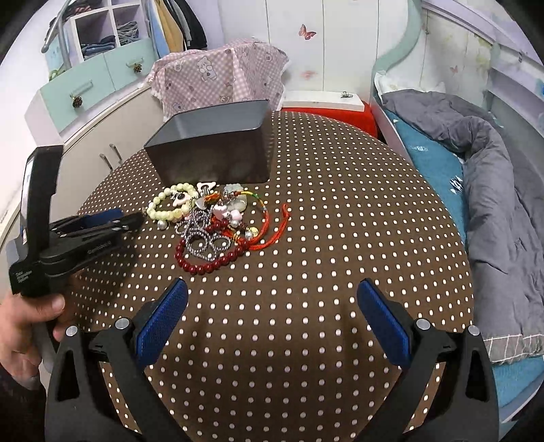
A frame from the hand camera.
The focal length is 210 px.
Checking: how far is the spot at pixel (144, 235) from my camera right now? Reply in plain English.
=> That's 8.1 in.
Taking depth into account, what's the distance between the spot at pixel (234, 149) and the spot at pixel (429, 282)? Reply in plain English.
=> roughly 8.8 in
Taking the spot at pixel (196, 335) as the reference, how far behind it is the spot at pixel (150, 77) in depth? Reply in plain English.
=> Roughly 24.0 in.
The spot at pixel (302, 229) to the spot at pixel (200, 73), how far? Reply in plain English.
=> About 39.0 in, straight-line.
